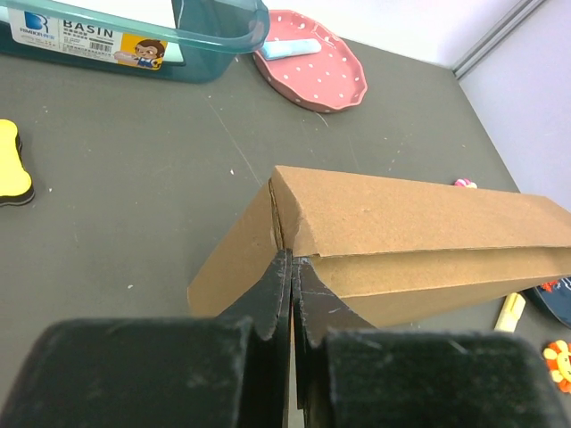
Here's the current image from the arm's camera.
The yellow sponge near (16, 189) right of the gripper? No
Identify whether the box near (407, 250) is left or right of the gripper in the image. Right
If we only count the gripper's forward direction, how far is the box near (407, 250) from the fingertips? 0.3 inches
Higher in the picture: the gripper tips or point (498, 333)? The gripper tips
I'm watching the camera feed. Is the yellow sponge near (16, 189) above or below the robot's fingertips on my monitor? Above
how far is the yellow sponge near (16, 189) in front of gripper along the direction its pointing 3.9 inches
